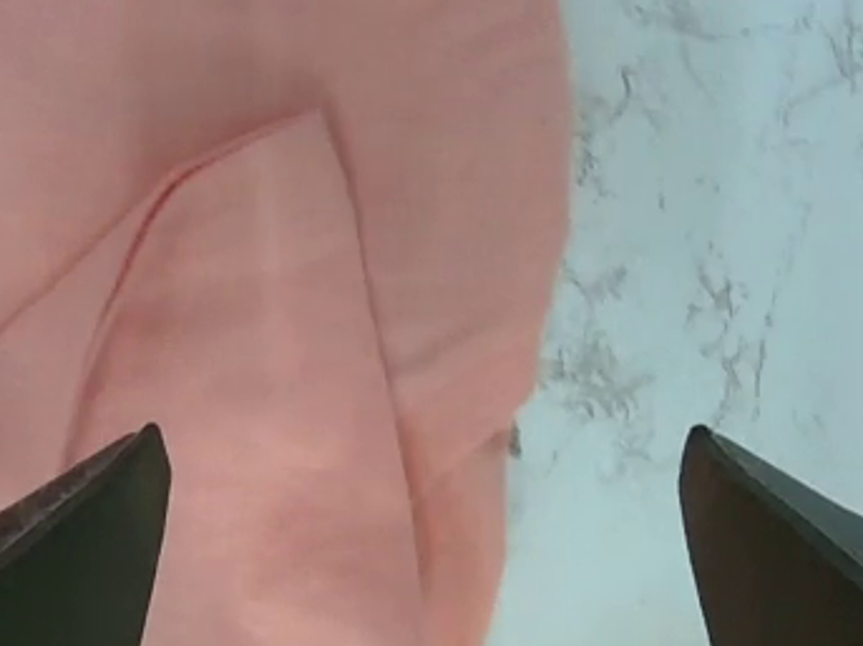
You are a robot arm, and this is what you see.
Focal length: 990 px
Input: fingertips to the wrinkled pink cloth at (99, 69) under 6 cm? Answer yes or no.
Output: No.
